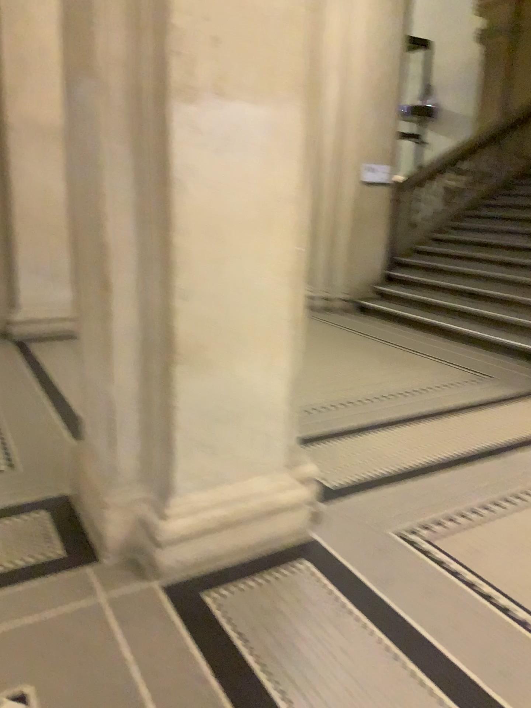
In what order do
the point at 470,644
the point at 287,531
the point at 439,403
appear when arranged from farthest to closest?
the point at 439,403 → the point at 287,531 → the point at 470,644

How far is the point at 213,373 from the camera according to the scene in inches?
88.7

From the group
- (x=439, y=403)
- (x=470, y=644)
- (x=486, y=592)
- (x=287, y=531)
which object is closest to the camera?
(x=470, y=644)

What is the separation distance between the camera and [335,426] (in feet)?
12.5

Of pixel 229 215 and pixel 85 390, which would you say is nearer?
pixel 229 215

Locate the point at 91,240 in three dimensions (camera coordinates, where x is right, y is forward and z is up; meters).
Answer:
(-0.62, 2.12, 0.38)

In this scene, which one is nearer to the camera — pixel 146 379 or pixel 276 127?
pixel 276 127

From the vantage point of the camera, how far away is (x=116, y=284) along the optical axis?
85.3 inches

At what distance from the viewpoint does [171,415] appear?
2.24 metres

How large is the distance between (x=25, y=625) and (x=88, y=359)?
937mm

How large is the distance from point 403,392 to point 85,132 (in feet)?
10.4

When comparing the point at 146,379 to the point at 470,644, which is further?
the point at 146,379

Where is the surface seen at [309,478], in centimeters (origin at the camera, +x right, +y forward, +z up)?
(21, 278, -62)

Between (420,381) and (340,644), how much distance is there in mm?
3084

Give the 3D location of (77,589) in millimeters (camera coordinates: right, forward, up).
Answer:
(-696, 2191, -904)

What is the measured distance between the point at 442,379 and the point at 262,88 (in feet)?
11.1

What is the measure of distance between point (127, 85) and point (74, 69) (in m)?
0.19

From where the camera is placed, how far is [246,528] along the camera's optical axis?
94.3 inches

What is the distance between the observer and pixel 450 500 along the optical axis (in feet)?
9.55

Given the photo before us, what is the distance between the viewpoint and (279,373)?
240 cm

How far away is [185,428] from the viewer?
225 centimetres

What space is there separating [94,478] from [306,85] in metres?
1.81

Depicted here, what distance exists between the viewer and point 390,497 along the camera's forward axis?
2.92 m
